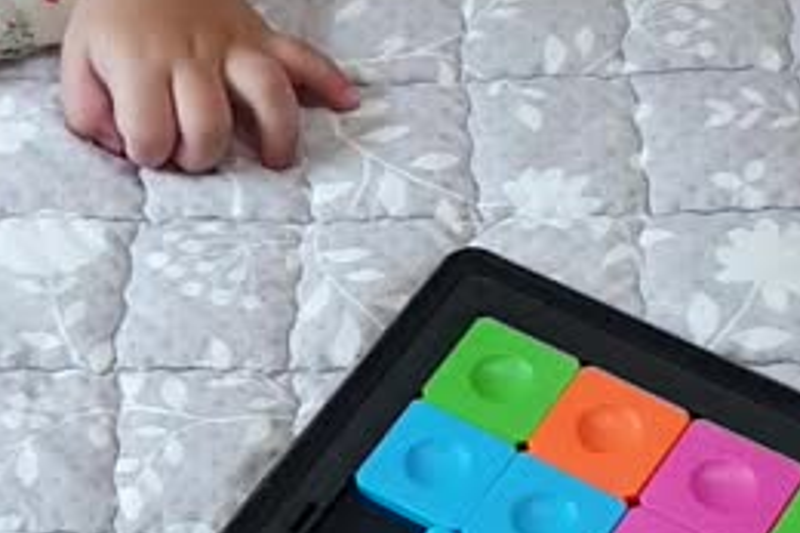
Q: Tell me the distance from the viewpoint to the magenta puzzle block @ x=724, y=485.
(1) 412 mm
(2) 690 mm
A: 2
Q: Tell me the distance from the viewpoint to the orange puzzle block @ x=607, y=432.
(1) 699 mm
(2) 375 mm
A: 1
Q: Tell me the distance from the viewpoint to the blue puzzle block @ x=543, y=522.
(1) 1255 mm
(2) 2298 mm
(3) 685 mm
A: 3
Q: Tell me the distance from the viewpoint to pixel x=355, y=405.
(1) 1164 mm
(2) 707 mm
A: 2
